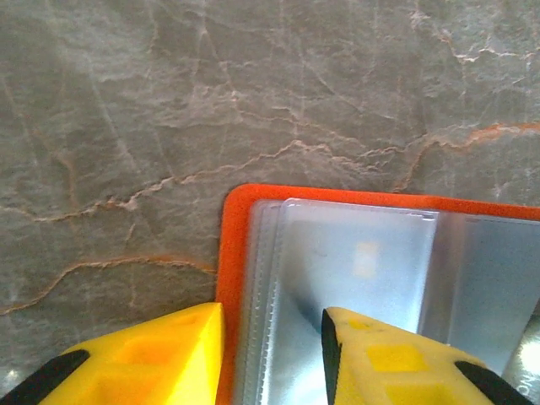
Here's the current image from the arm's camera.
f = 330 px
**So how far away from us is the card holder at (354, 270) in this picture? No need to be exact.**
4 inches

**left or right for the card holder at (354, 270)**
right

